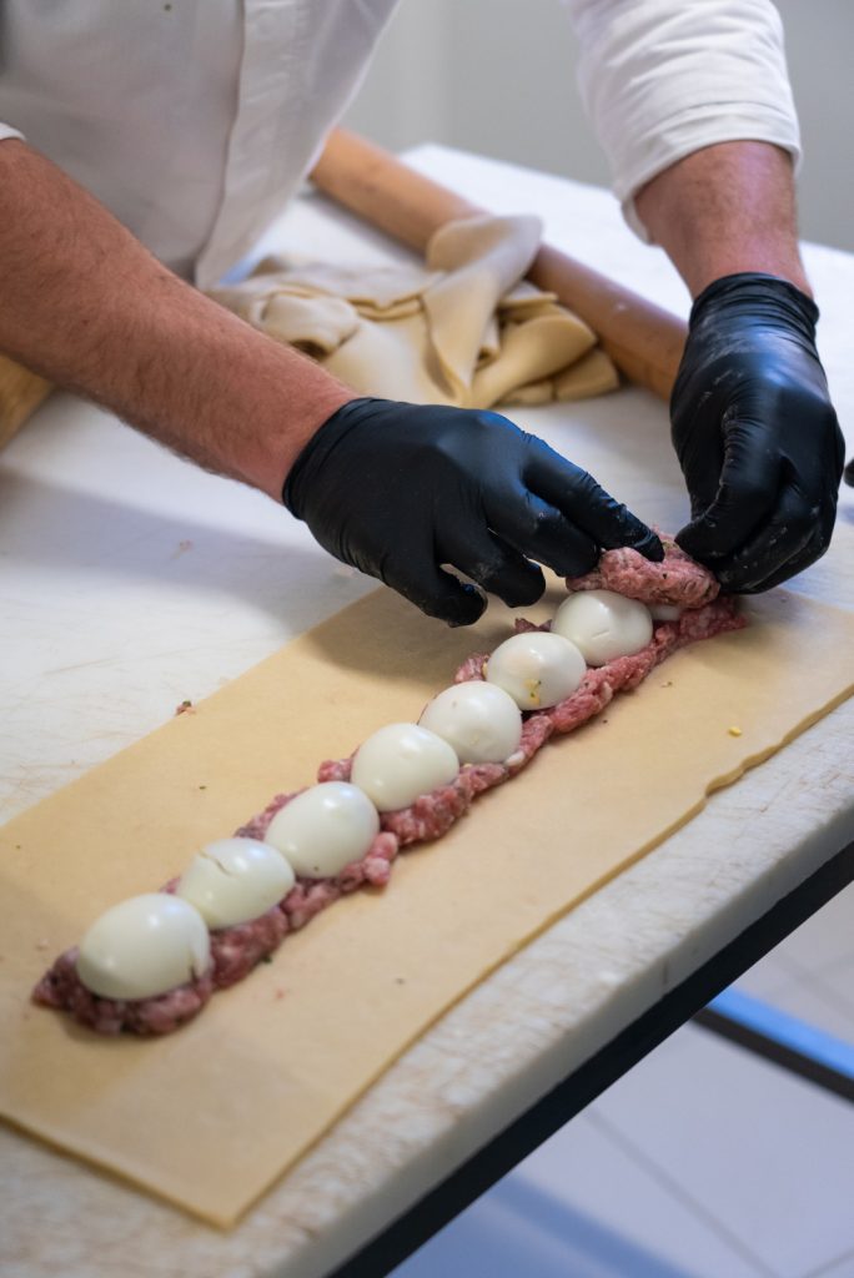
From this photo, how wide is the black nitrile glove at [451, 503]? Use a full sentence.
The breadth of the black nitrile glove at [451, 503] is about 10.6 centimeters.
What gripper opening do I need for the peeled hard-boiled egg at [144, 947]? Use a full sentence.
The width across the peeled hard-boiled egg at [144, 947] works out to 4.3 centimeters.
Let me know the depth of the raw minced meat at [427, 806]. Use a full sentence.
The raw minced meat at [427, 806] sits 97.3 centimeters from the camera.
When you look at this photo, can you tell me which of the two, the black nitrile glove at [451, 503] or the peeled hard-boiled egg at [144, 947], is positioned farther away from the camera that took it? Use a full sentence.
Of the black nitrile glove at [451, 503] and the peeled hard-boiled egg at [144, 947], the one sitting further away is the black nitrile glove.
